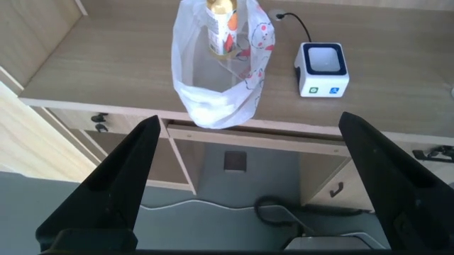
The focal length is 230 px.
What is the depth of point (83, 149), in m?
0.773
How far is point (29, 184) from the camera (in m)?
1.187
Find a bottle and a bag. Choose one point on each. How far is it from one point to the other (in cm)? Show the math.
Bottle: at (220, 35), depth: about 52.6 cm
Bag: at (218, 85), depth: about 53.3 cm
Difference in the image plane: about 11.2 cm
Depth difference = 53.3 - 52.6 = 0.7 cm
Straight-line distance = sqrt(difference in the image plane^2 + depth difference^2) = sqrt(11.2^2 + 0.7^2) = 11.2 cm
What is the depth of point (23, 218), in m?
1.091
